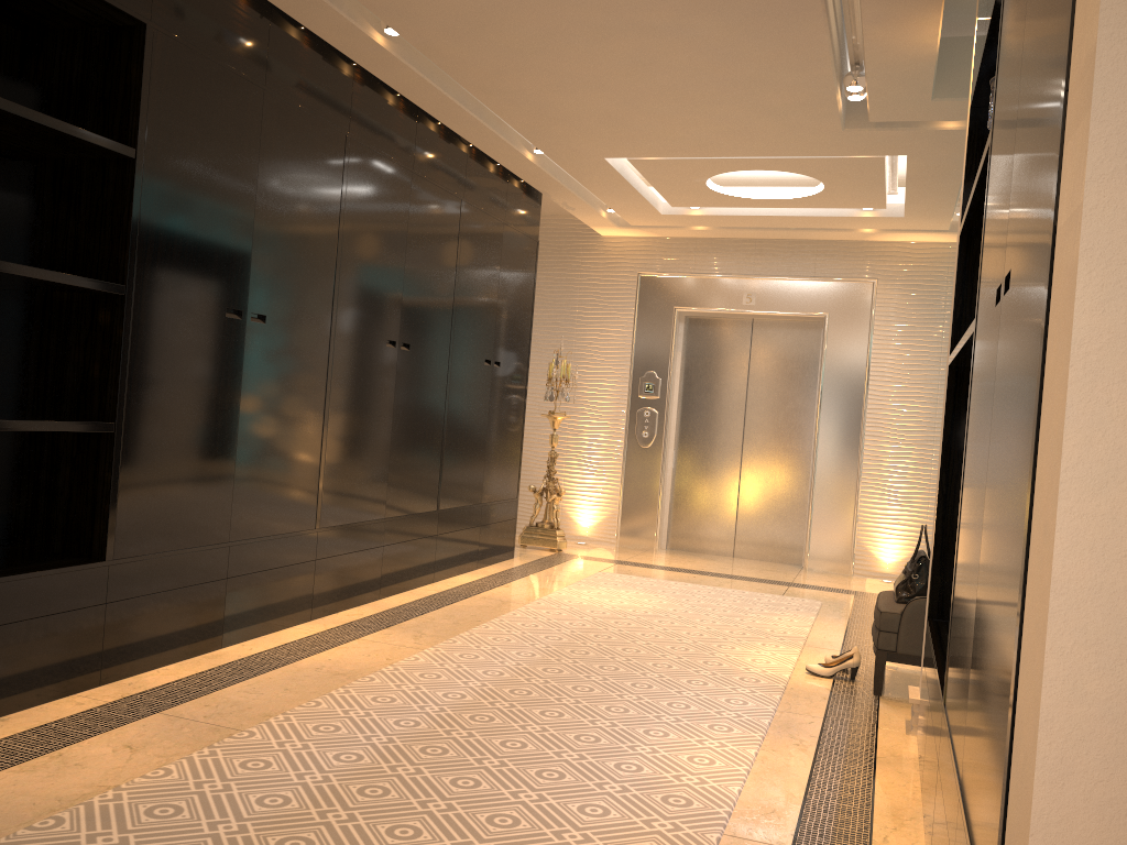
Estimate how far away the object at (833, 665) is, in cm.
438.5
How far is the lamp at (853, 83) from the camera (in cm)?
451.6
